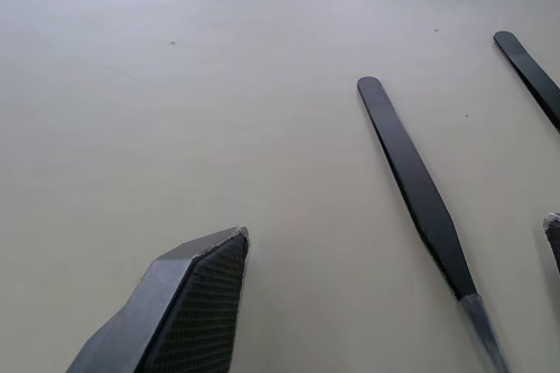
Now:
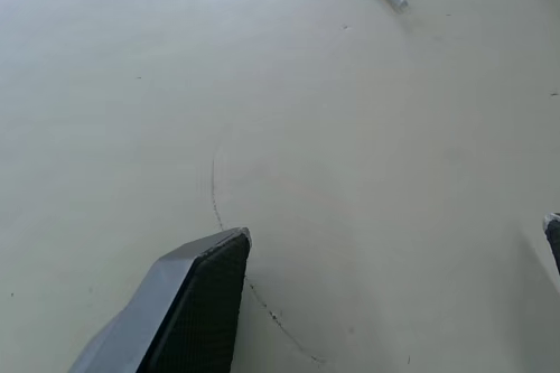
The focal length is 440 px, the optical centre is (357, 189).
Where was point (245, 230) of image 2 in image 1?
moved
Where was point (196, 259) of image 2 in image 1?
on the gripper
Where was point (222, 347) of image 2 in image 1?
on the gripper
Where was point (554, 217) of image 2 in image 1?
on the gripper
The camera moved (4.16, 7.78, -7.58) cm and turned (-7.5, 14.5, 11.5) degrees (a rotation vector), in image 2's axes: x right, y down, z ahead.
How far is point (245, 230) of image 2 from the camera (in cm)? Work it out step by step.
Match in image 1: it moved, so can't triangulate
Estimated depth ~ 10.7 cm
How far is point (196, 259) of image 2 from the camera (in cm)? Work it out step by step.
Match in image 1: it moves with the camera, so can't triangulate
Estimated depth ~ 7.5 cm
